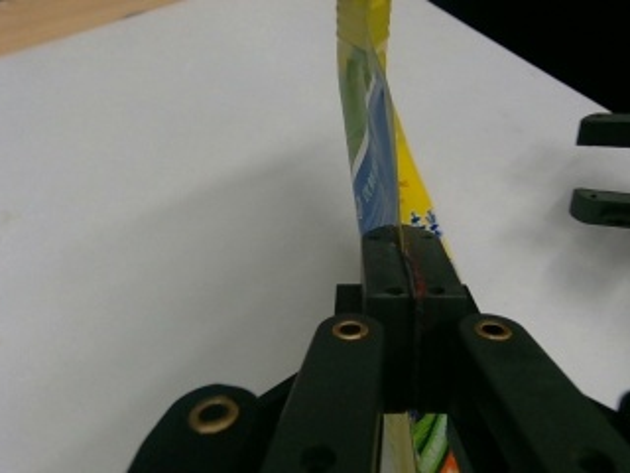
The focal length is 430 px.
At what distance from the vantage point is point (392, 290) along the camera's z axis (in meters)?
0.085

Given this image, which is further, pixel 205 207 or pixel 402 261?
pixel 205 207

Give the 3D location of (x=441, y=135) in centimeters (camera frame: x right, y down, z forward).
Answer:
(9.9, -7.9, 32.4)

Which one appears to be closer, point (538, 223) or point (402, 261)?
point (402, 261)

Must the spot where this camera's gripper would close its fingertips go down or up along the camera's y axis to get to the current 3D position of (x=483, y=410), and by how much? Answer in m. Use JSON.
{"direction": "down", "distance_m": 0.018}

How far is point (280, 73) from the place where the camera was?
33.7 cm

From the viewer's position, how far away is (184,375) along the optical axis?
8.12 inches

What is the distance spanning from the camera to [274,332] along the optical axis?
0.730ft

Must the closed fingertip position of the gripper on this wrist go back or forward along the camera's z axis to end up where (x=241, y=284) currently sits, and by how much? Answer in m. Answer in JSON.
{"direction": "forward", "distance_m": 0.123}

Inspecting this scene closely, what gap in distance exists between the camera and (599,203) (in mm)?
233

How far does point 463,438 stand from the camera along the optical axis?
0.070 meters

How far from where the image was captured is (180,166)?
27.4 centimetres

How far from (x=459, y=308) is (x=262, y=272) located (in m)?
0.169

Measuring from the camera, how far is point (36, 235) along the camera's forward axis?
0.236 m

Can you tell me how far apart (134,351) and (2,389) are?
0.170 feet

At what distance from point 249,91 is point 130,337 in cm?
19.3

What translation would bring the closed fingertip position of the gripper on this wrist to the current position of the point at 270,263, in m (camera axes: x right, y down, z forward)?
(-0.045, 0.007, 0.132)

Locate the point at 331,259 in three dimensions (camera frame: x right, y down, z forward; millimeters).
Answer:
(10, 13, 251)

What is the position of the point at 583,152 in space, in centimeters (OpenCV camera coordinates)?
(22.5, -7.0, 33.7)

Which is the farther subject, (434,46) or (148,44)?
(434,46)

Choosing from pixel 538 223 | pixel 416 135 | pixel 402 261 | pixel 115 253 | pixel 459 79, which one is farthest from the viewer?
pixel 459 79

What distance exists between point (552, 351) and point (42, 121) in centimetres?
33.7

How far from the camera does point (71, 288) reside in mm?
223

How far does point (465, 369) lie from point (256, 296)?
0.568 ft

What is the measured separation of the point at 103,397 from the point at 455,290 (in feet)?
0.580

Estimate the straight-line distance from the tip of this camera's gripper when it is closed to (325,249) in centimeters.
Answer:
14.2

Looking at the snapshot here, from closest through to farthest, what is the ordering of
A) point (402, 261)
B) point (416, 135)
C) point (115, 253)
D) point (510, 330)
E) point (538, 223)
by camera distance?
point (510, 330) < point (402, 261) < point (115, 253) < point (538, 223) < point (416, 135)
